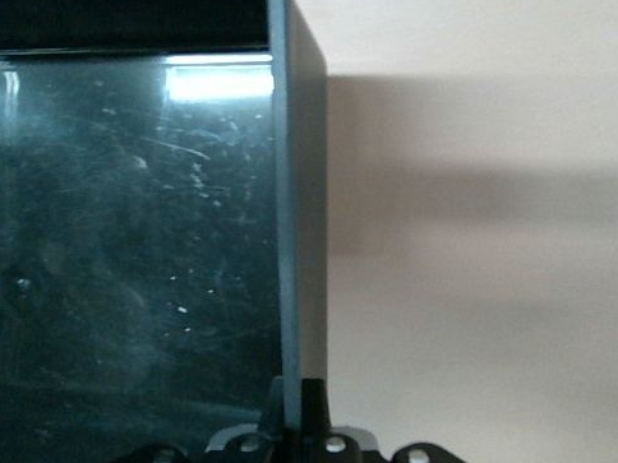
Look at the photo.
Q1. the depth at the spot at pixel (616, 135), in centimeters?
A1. About 25.0 centimeters

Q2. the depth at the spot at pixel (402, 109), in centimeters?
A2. About 26.8 centimeters

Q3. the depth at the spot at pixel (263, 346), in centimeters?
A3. About 23.7 centimeters

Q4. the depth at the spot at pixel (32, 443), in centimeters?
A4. About 26.8 centimeters

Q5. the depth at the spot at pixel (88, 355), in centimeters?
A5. About 25.5 centimeters

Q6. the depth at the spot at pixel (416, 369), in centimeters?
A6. About 31.0 centimeters

